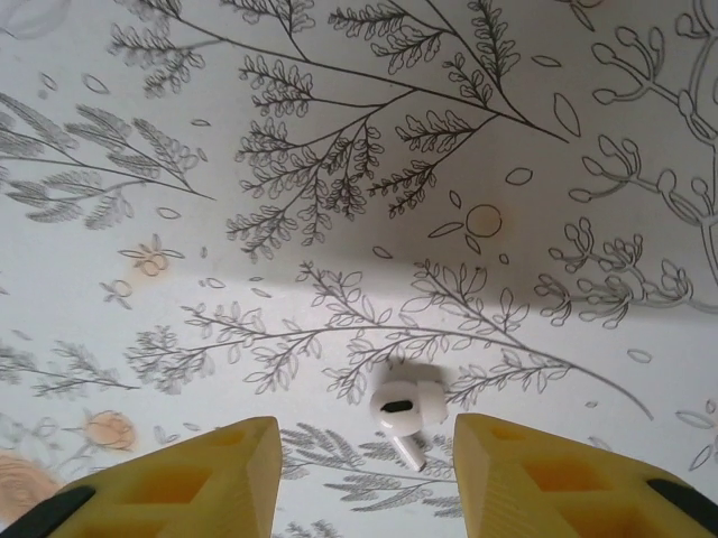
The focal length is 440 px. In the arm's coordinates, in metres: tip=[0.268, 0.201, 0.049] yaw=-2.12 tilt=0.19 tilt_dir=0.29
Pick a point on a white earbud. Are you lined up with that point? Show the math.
White earbud: at (405, 406)
Where the gripper would land: (384, 349)
Offset right in the picture: about 0.007 m
Offset up in the picture: about -0.010 m
Picture right, in the arm's axes = (cos(yaw), sin(yaw)) = (cos(-2.12), sin(-2.12)) = (-0.522, -0.853)
Picture up, in the arm's axes = (-sin(yaw), cos(yaw)) = (0.853, -0.522)
Move = offset right * picture right + offset up * picture up = 0.007 * (-0.522, -0.853) + (-0.010) * (0.853, -0.522) = (-0.012, -0.001) m
Target = tip + move = (0.268, 0.201) + (-0.012, -0.001) = (0.256, 0.200) m
Length of the move = sqrt((-0.012)^2 + (-0.001)^2) = 0.012 m
Lined up (within 0.02 m)? 0.012 < 0.02, so yes
